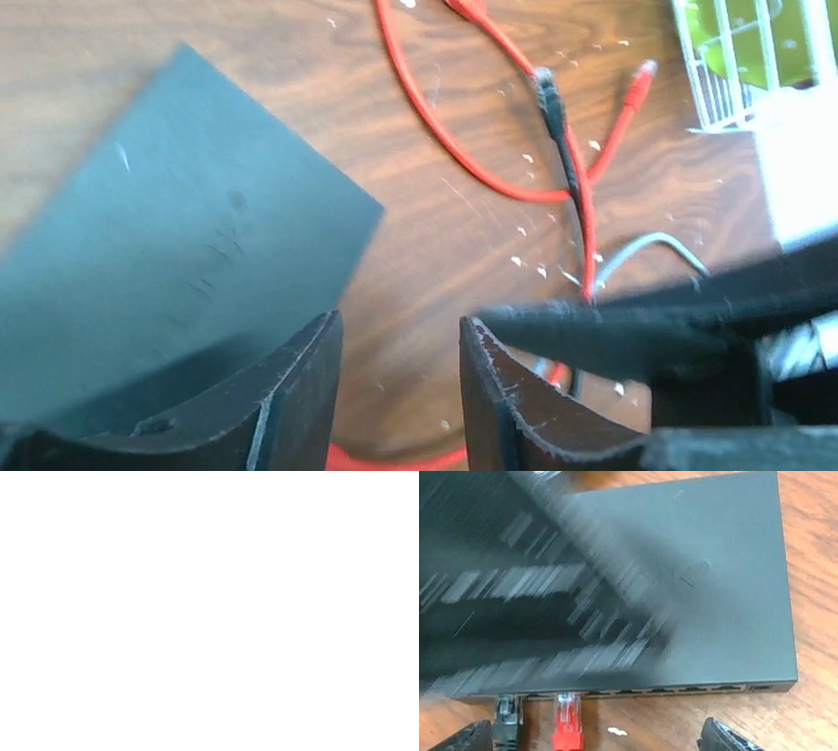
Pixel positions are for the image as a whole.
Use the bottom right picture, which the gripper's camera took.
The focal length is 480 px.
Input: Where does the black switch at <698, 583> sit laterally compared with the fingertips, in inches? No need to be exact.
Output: That's 2 inches to the right.
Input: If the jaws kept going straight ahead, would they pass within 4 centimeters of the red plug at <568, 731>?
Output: No
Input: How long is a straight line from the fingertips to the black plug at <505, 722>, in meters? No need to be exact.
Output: 0.09 meters from the fingertips.
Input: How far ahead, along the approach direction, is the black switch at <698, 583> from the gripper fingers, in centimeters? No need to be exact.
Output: About 8 centimeters, forward only.
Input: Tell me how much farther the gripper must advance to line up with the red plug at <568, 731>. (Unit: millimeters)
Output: The red plug at <568, 731>: 35 millimeters.
